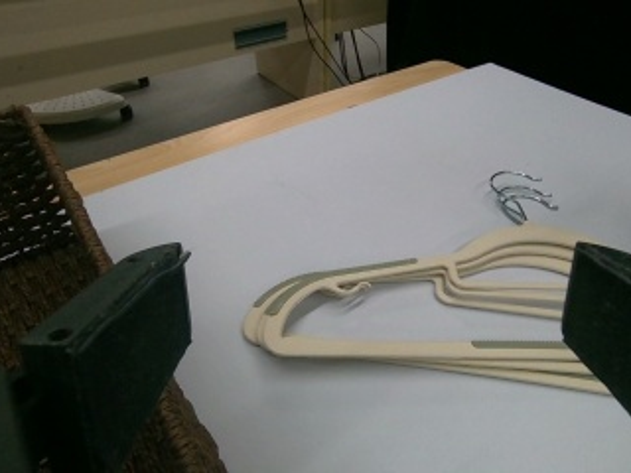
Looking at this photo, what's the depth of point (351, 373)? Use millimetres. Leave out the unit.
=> 274
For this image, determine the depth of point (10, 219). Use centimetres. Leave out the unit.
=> 33.2
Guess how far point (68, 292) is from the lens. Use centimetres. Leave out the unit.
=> 32.1
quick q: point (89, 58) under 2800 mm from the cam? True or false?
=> True.
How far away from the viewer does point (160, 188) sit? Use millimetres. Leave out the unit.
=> 432
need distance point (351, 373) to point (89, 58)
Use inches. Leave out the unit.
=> 54.0
